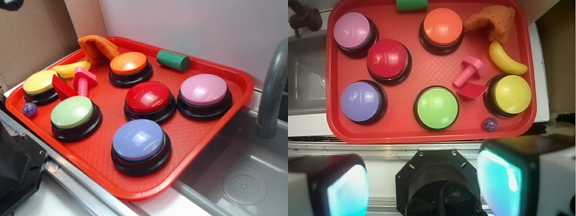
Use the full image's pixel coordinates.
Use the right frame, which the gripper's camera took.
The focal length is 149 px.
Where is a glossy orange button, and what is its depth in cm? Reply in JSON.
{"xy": [442, 29], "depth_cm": 26.2}
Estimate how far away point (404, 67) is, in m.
0.268
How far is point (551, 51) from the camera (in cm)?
29.9
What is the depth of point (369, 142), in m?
0.274
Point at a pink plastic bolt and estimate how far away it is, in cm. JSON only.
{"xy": [468, 71], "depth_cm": 27.2}
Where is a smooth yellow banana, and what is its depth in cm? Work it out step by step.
Pixel: (506, 58)
Opposite edges: (489, 47), (521, 74)
Span in the image = √((521 − 489)² + (74 − 47)²) = 42 px
Real span ≈ 8.5 cm
Depth = focal length × real span ÷ span in the image = 149 × 8.5 ÷ 42 = 30.2 cm
